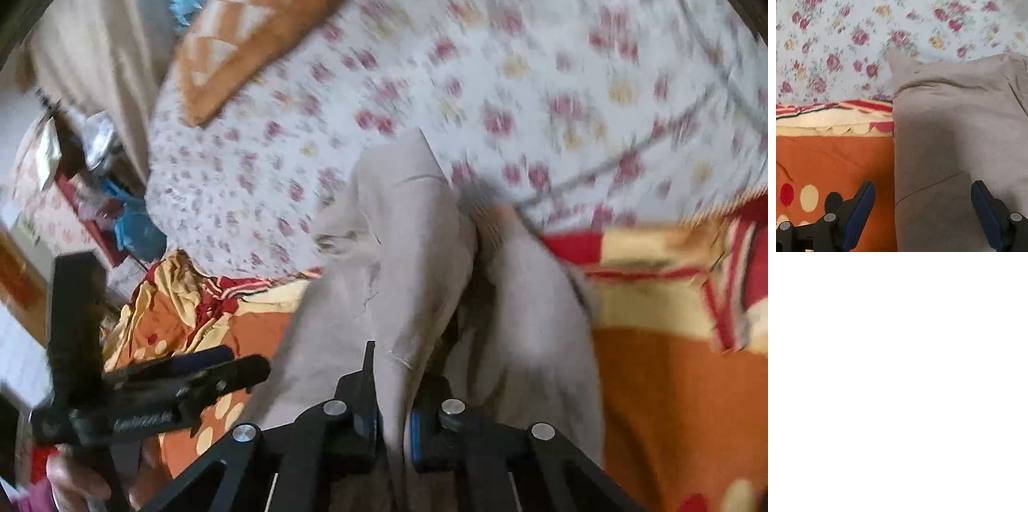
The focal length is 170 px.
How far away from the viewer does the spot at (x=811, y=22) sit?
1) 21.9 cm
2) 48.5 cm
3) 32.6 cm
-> 1
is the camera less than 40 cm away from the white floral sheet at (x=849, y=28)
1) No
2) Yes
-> 2
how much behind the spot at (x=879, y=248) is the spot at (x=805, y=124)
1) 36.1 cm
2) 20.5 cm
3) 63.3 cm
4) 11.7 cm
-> 4
